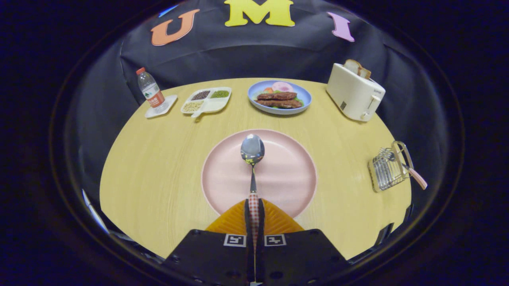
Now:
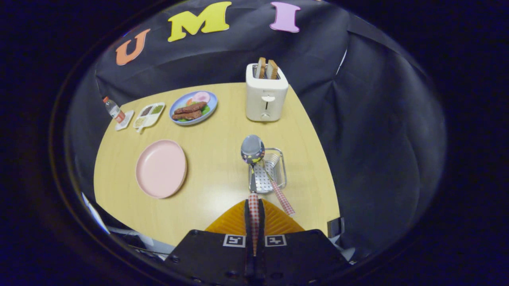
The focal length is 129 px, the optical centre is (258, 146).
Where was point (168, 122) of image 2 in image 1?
[246, 108]
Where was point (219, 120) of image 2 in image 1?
[318, 114]
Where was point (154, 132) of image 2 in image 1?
[225, 120]
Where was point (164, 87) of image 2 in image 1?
[214, 75]
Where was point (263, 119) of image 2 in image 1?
[363, 118]
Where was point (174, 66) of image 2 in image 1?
[232, 53]
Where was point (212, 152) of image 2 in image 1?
[332, 150]
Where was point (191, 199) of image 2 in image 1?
[329, 214]
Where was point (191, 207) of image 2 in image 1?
[330, 226]
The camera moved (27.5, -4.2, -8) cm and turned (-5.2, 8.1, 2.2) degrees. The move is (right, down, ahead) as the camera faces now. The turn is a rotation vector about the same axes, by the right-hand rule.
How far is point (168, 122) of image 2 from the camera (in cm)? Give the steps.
Same point in image 1: (246, 108)
Lens distortion: too large to triangulate
Estimated depth ≈ 42.1 cm
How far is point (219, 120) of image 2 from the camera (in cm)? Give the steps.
Same point in image 1: (318, 114)
Lens distortion: too large to triangulate
Estimated depth ≈ 44.6 cm
